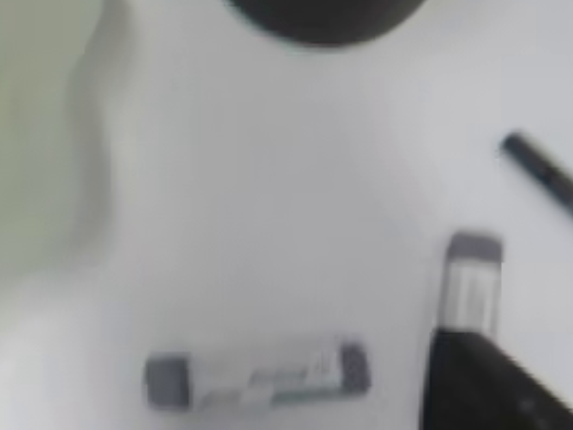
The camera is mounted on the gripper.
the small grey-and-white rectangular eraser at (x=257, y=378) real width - 18 millimetres
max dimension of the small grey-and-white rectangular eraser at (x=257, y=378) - 67 millimetres
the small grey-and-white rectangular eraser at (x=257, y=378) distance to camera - 318 millimetres
